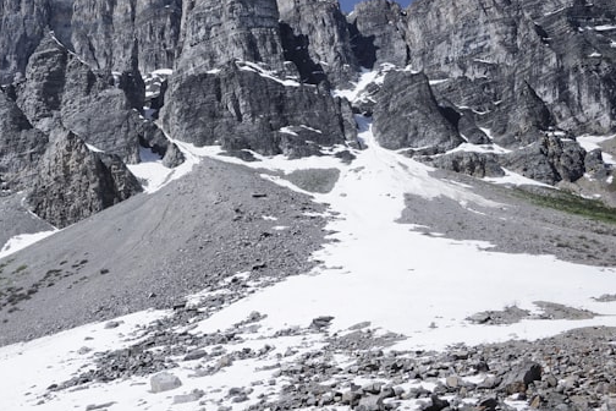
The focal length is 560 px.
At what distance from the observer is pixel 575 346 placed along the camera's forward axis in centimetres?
1902

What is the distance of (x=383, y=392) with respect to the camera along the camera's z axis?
15.4 m

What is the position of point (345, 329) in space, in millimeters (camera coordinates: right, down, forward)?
(1430, 5683, 26436)

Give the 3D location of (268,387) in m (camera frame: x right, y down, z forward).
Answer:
(-1.42, 5.90, 18.35)

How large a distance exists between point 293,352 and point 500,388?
33.4ft

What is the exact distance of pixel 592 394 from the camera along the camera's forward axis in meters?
13.4

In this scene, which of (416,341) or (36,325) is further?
(36,325)

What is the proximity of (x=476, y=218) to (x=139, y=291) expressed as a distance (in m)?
41.6

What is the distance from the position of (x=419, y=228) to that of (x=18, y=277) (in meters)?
50.0

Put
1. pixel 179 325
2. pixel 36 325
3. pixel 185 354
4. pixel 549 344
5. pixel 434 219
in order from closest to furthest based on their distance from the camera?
pixel 549 344
pixel 185 354
pixel 179 325
pixel 36 325
pixel 434 219

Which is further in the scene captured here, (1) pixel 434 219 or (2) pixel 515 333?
(1) pixel 434 219

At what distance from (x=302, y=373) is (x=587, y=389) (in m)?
8.68

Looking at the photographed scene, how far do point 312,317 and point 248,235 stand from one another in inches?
1242

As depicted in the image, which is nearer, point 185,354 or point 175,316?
point 185,354

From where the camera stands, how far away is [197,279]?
48.7m

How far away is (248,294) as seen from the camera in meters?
39.6

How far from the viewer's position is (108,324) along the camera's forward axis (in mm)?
37018

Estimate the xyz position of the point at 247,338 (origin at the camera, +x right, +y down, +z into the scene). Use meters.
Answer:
(-3.20, 6.66, 27.98)

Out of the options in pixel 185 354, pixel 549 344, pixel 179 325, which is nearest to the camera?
pixel 549 344

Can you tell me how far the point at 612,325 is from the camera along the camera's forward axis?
22.5 meters

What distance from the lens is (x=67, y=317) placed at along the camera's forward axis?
44416 millimetres

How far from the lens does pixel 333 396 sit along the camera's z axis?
52.2 feet

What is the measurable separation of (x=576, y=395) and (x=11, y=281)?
69101 millimetres
